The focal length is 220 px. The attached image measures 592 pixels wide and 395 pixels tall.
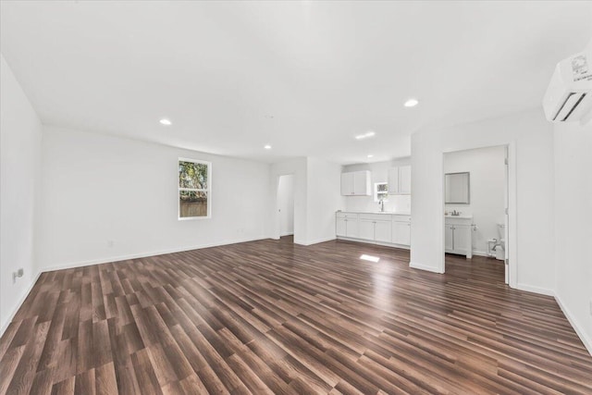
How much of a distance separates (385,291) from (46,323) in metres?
3.78

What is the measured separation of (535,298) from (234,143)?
5446mm

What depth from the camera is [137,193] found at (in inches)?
186

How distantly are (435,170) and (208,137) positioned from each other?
4.27 m

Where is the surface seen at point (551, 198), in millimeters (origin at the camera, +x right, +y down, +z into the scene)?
(3343, 12, 2867)

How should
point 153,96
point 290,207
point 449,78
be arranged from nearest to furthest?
point 449,78, point 153,96, point 290,207

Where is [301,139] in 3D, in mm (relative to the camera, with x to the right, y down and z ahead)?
(105, -1201, 4520)

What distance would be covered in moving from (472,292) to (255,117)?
3.91 m

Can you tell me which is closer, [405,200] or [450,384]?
[450,384]

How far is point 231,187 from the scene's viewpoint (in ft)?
21.0

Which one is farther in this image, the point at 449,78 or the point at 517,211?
the point at 517,211

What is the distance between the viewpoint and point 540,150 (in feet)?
9.68

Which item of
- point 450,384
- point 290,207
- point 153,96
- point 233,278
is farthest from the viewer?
point 290,207

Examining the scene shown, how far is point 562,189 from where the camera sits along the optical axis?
98.7 inches

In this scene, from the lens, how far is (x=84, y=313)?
2.39 m

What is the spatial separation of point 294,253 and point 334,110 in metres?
3.34

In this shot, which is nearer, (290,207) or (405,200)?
(405,200)

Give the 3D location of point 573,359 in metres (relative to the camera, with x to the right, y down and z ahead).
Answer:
(2.16, 1.26, 1.70)

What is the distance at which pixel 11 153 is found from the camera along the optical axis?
7.50ft

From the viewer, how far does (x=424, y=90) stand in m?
2.50

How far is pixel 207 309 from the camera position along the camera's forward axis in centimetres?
248

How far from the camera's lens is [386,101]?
2785 mm

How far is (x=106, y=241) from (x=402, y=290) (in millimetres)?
5370
